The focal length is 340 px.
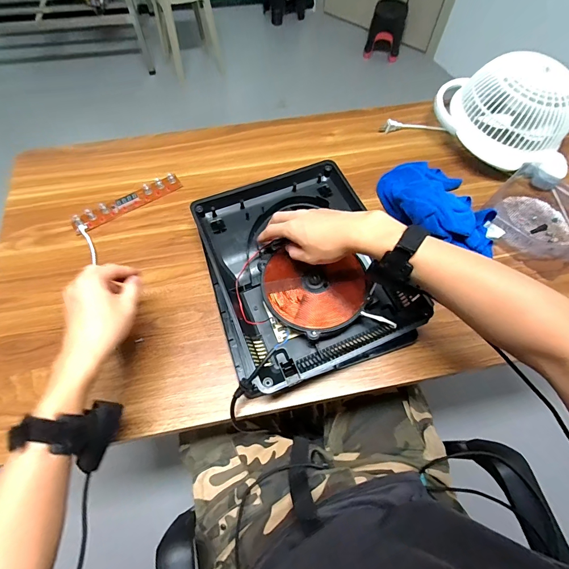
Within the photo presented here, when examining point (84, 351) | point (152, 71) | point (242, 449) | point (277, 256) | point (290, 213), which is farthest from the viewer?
point (152, 71)

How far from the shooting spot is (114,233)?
1.974 ft

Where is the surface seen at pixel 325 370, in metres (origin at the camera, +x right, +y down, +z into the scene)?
(0.059, 0.126, 0.498)

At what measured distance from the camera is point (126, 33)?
194.4 cm

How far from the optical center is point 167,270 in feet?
1.893

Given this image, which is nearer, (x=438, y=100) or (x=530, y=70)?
(x=530, y=70)

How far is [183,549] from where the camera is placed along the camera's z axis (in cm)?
47.8

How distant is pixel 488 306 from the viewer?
33.6cm

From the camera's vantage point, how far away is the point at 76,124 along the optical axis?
7.557 ft

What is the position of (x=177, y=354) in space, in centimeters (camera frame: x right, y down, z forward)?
(-16.1, 10.6, 51.4)

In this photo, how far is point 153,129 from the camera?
7.604ft

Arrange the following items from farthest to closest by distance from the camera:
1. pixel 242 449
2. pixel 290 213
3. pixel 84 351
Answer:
pixel 242 449 > pixel 290 213 > pixel 84 351

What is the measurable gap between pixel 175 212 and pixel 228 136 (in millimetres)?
220

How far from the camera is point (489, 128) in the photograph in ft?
2.148

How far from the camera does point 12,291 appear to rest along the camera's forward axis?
546 mm

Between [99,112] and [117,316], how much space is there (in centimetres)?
248.6

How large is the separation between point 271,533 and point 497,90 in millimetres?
864

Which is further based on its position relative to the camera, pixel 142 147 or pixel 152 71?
pixel 152 71

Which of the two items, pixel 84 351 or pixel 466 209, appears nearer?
pixel 84 351

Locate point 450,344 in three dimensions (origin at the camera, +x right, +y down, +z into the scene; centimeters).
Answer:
(25.6, 9.3, 52.5)

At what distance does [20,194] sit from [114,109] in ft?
6.735

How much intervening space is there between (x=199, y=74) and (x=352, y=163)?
1913mm

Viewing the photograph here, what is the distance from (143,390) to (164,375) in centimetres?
3.4
